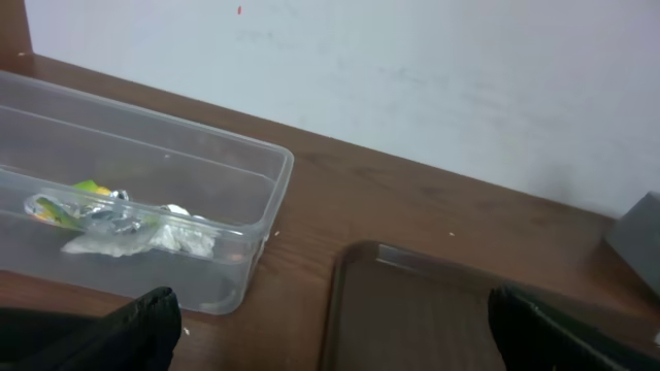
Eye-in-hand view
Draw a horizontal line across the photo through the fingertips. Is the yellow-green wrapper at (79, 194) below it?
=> No.
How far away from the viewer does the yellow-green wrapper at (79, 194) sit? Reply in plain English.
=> 20.5 cm.
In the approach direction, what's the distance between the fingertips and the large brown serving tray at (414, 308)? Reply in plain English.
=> 16.8 cm in the pointing direction.
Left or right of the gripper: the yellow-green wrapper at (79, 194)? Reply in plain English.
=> Left, no doubt.
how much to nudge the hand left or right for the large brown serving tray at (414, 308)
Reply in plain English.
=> Close to 8.0 cm to the right.
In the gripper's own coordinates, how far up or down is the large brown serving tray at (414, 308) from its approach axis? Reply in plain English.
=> That's 17.7 cm down, gripper frame.
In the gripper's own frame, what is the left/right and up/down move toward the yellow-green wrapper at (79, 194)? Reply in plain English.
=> Move the gripper 15.5 cm to the left and 2.2 cm down.
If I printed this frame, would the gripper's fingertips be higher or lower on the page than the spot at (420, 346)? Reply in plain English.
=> In the frame, the gripper's fingertips appear higher than the spot at (420, 346).
